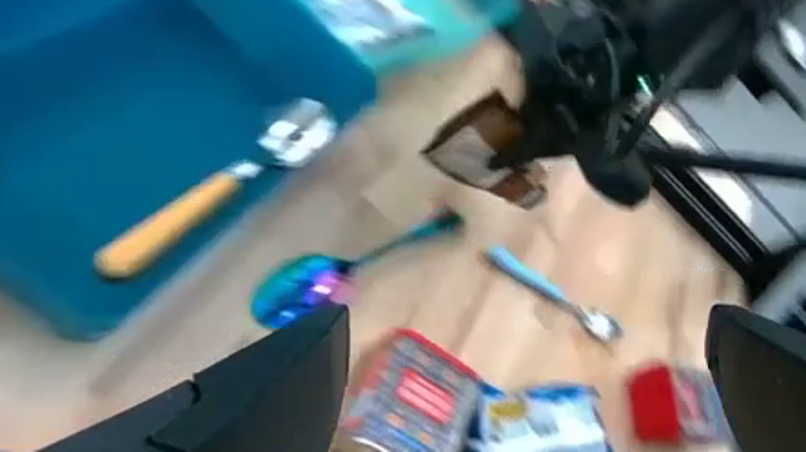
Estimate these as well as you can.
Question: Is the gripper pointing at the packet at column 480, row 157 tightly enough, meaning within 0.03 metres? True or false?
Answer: false

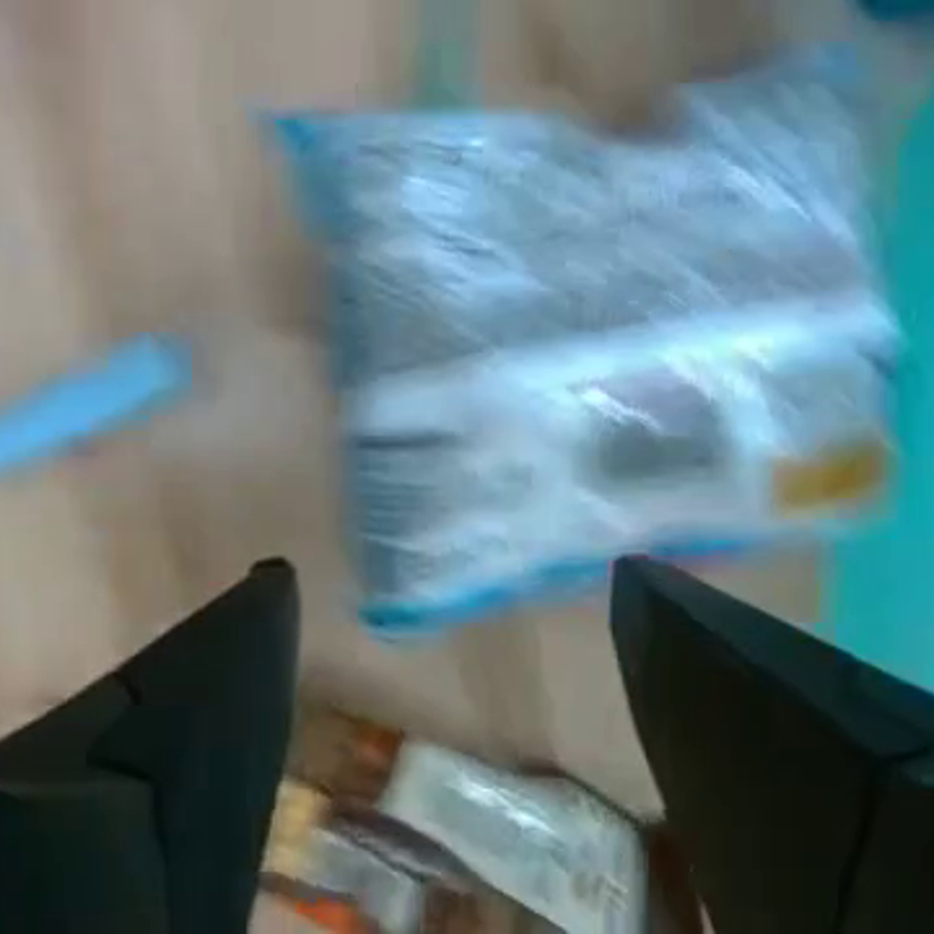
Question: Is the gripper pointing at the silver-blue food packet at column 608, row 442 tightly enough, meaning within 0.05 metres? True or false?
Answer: true

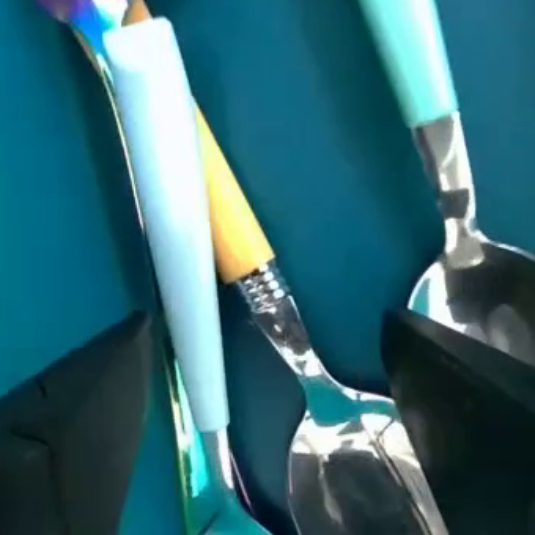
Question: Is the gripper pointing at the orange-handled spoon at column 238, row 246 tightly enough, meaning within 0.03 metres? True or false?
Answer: true

